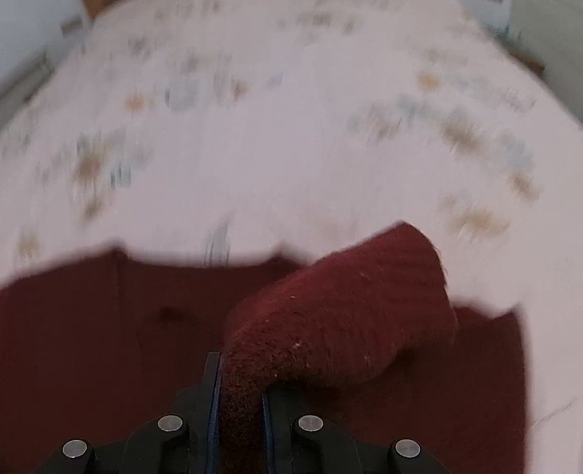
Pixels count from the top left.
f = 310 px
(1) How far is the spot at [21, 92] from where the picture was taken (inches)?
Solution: It's about 48in away.
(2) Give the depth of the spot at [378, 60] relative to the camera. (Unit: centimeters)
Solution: About 56cm from the camera.
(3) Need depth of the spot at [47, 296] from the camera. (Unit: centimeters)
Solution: Maybe 26cm.
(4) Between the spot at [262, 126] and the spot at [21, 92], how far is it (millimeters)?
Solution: Roughly 1879mm in a straight line.
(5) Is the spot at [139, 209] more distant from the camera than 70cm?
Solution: No.
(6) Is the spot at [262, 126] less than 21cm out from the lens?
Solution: No.
